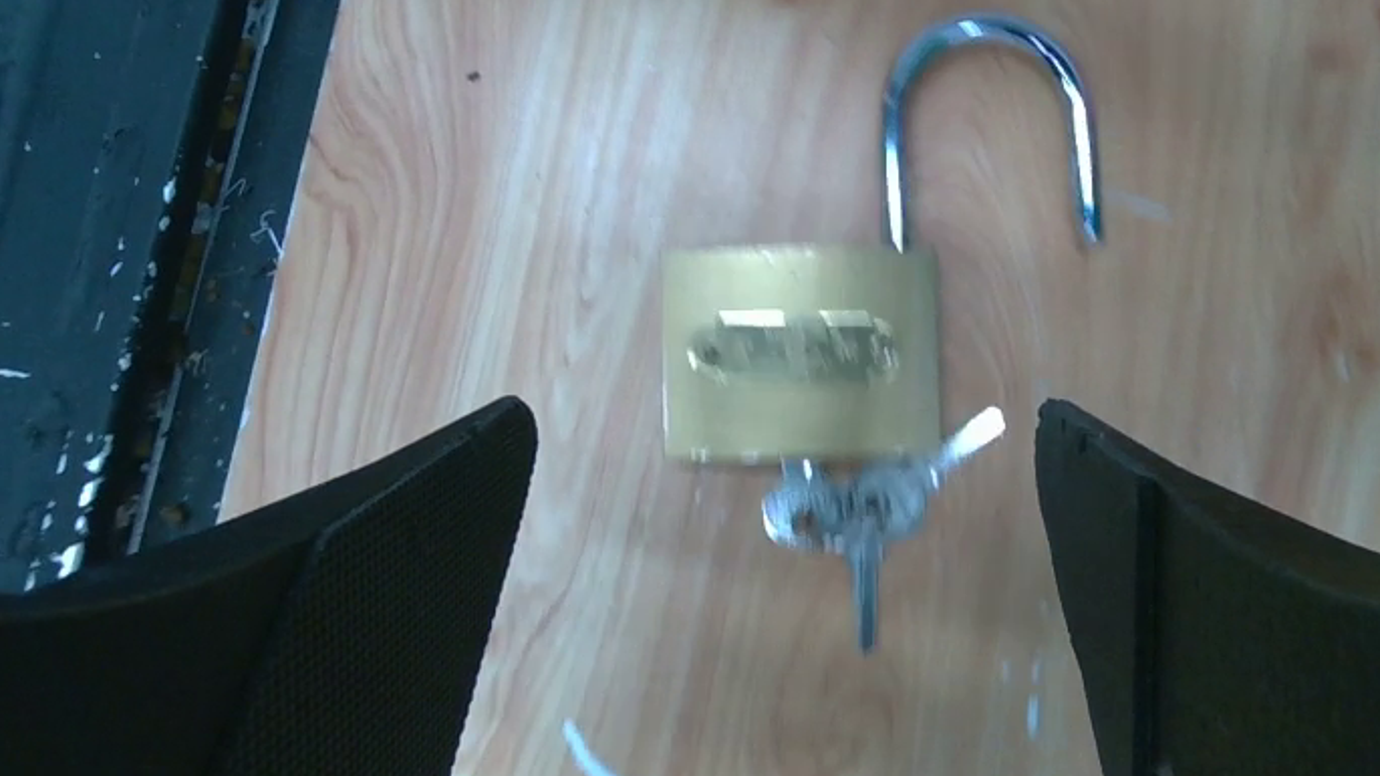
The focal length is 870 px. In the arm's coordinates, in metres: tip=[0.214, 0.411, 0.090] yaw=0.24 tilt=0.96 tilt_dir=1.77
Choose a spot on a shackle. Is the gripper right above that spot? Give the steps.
Shackle: pixel (984, 27)
Going straight down, the gripper lands at: (778, 411)
Offset right in the picture ≈ 0.052 m
Offset up in the picture ≈ 0.099 m
Picture right, in the arm's axes = (cos(yaw), sin(yaw)) = (cos(0.24), sin(0.24)) = (0.971, 0.238)
Picture up, in the arm's axes = (-sin(yaw), cos(yaw)) = (-0.238, 0.971)
Move = offset right · picture right + offset up · picture up = 0.052 · (0.971, 0.238) + 0.099 · (-0.238, 0.971) = (0.027, 0.109) m
New position = tip + move = (0.214, 0.411) + (0.027, 0.109) = (0.241, 0.520) m
Distance to move = √(0.027² + 0.109²) = 0.112 m
Lined up (within 0.02 m)? 0.112 ≥ 0.02, so no
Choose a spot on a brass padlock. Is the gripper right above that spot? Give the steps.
Brass padlock: pixel (798, 319)
Going straight down, the gripper lands at: (778, 411)
Offset right in the picture ≈ 0.004 m
Offset up in the picture ≈ 0.023 m
Picture right, in the arm's axes = (cos(yaw), sin(yaw)) = (cos(0.24), sin(0.24)) = (0.971, 0.238)
Picture up, in the arm's axes = (-sin(yaw), cos(yaw)) = (-0.238, 0.971)
Move = offset right · picture right + offset up · picture up = 0.004 · (0.971, 0.238) + 0.023 · (-0.238, 0.971) = (-0.002, 0.023) m
New position = tip + move = (0.214, 0.411) + (-0.002, 0.023) = (0.212, 0.434) m
Distance to move = √((-0.002)² + 0.023²) = 0.023 m
Lined up (within 0.02 m)? 0.023 ≥ 0.02, so no
